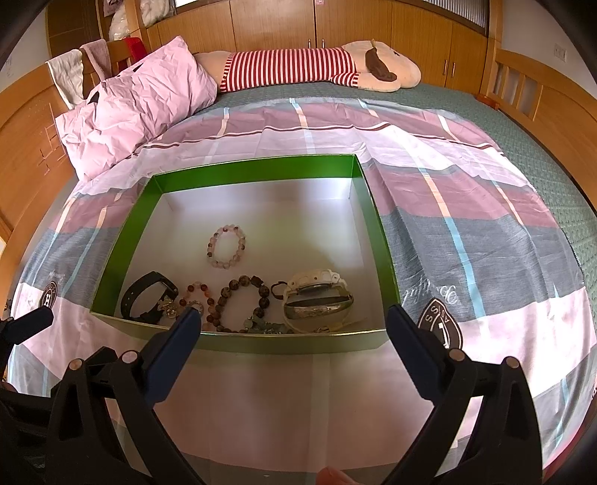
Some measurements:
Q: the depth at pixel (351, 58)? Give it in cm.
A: approx. 65.9 cm
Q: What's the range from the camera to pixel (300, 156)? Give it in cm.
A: approx. 25.8 cm
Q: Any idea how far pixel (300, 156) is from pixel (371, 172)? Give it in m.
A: approx. 0.145 m
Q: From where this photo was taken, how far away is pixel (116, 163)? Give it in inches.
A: approx. 18.6 in
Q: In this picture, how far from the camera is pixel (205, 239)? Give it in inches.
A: approx. 11.2 in
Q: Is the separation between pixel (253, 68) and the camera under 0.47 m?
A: no
